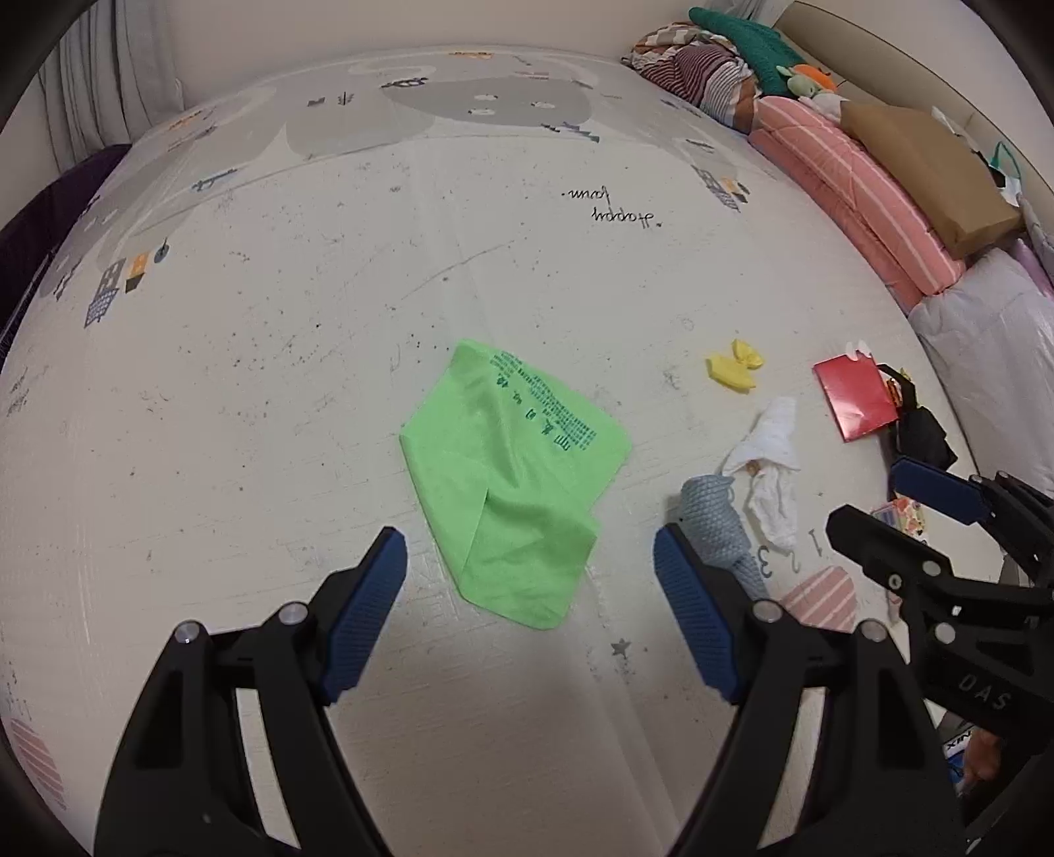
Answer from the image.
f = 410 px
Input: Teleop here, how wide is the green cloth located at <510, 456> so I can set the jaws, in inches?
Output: 5
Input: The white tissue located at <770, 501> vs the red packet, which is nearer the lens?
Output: white tissue
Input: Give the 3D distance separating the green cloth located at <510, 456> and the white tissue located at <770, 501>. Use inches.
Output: 8
